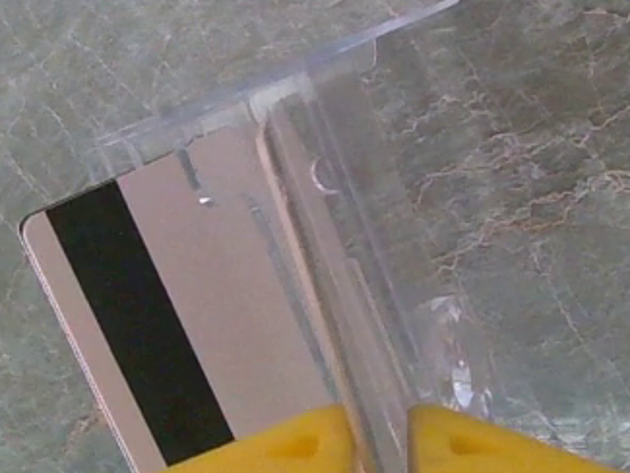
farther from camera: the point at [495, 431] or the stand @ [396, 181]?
stand @ [396, 181]
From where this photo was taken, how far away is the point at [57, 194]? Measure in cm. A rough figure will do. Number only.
24
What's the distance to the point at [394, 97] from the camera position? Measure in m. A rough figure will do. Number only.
0.19
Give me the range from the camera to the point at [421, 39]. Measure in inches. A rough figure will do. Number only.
7
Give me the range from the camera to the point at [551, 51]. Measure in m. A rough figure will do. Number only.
0.17
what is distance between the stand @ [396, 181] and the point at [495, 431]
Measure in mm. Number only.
118
